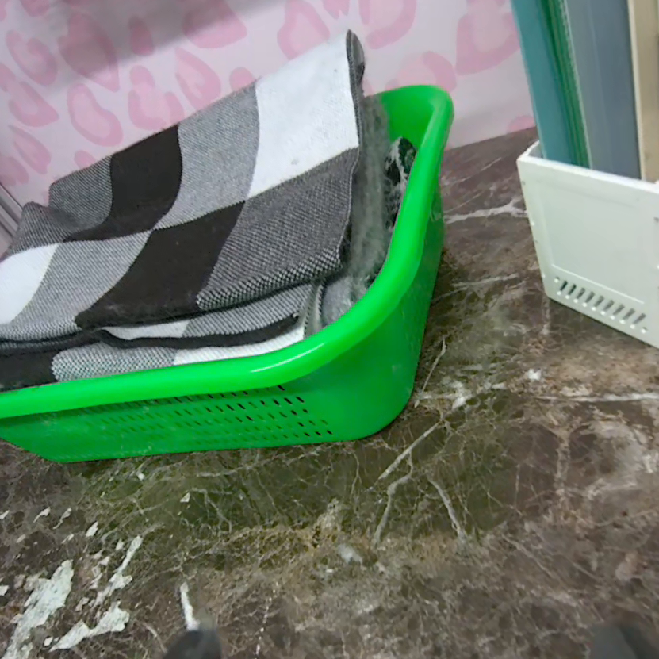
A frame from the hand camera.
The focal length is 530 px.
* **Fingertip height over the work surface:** 128 mm.
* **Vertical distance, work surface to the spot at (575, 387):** 0 mm.
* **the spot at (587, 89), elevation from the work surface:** 114 mm.
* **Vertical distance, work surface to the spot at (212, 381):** 96 mm.
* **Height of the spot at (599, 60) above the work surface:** 123 mm.
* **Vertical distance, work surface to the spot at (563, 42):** 136 mm.
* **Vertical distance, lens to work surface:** 223 mm.
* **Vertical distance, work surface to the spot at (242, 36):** 142 mm.
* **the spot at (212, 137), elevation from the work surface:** 126 mm.
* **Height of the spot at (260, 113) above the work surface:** 129 mm.
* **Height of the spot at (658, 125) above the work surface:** 81 mm.
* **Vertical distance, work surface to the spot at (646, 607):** 0 mm.
